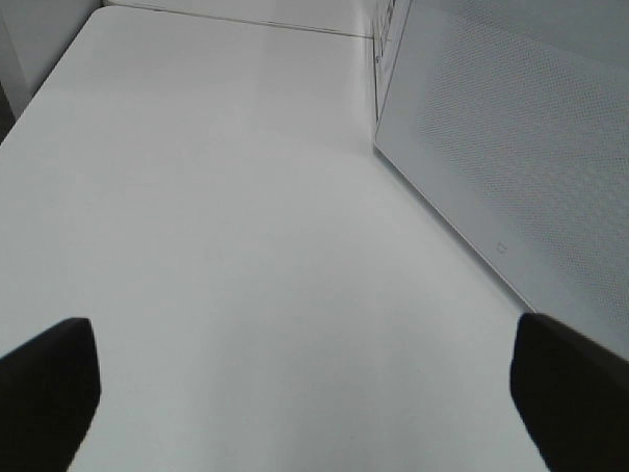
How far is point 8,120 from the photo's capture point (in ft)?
1.875

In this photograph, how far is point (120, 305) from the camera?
37.1 centimetres

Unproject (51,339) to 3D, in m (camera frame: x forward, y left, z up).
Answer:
(0.103, 0.052, -0.020)

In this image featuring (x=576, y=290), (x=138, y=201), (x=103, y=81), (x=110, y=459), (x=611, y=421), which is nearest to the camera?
(x=611, y=421)

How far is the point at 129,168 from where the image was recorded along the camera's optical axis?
465mm

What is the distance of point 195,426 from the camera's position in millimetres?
322

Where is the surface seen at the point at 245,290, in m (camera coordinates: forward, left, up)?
(0.391, 0.052, -0.042)

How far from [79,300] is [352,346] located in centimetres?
19.8

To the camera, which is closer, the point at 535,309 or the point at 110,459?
the point at 110,459

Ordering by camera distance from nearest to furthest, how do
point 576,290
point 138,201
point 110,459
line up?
1. point 110,459
2. point 576,290
3. point 138,201

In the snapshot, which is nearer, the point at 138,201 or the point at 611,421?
the point at 611,421

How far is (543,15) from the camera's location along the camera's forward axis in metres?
0.305

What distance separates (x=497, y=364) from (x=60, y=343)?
335 mm

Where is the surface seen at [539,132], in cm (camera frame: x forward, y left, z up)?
(33.2, -14.4, 6.7)

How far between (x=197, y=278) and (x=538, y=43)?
283 mm

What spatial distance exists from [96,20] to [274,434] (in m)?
0.555

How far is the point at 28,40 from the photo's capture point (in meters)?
0.521

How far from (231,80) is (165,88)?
7.3 cm

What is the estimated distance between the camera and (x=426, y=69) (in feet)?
1.367

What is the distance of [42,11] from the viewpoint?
539mm

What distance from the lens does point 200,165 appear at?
478mm

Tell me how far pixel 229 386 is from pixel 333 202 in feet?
0.638
